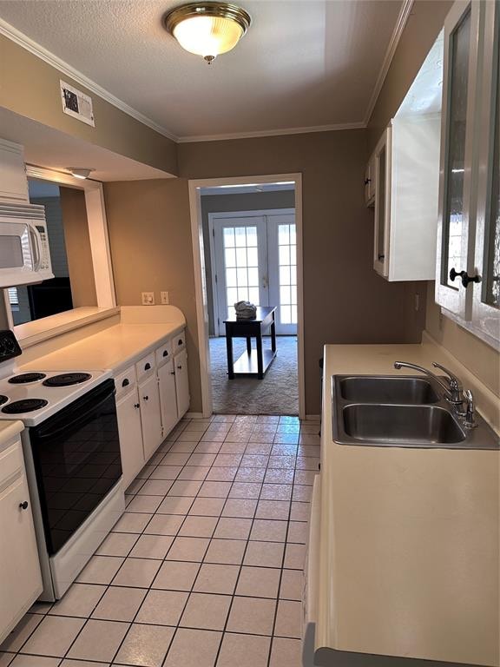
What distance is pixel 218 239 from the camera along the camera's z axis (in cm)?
780

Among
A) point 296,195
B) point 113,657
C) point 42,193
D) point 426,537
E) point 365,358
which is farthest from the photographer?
point 42,193

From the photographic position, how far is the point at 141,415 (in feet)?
10.2

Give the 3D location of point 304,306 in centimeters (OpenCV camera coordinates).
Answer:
(47, -24, 390)

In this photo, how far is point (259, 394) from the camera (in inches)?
193

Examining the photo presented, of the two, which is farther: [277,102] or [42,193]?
[42,193]

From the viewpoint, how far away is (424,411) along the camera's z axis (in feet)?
6.07

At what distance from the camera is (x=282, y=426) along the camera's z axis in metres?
4.01

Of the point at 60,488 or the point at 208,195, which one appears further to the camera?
the point at 208,195

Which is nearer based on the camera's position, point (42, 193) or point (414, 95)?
point (414, 95)

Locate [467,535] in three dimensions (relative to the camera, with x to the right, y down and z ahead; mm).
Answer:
(491, 456, 1021)

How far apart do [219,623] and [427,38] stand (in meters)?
2.37

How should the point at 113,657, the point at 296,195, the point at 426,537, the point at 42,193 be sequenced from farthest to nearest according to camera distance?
the point at 42,193, the point at 296,195, the point at 113,657, the point at 426,537

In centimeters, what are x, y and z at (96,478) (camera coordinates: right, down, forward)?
(-83, 78, 244)

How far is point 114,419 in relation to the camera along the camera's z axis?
8.67 feet

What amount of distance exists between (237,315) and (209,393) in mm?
1539

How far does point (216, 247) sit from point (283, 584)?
6.33 m

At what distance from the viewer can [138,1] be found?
5.62ft

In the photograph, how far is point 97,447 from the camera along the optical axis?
96.4 inches

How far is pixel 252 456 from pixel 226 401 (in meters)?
1.28

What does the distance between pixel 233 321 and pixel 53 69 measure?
364 centimetres

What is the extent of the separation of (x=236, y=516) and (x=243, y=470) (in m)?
0.56

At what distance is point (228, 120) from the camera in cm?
332
